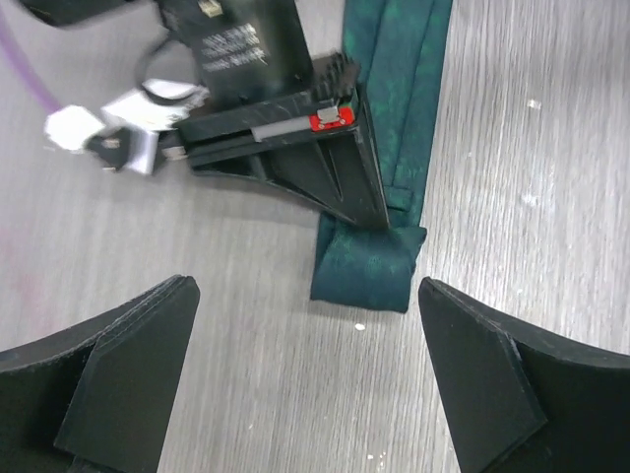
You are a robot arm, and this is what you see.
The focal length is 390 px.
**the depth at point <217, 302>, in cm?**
25.9

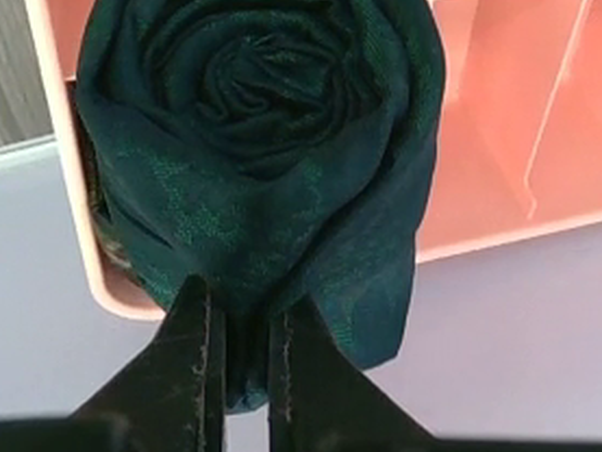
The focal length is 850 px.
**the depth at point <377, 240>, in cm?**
13.5

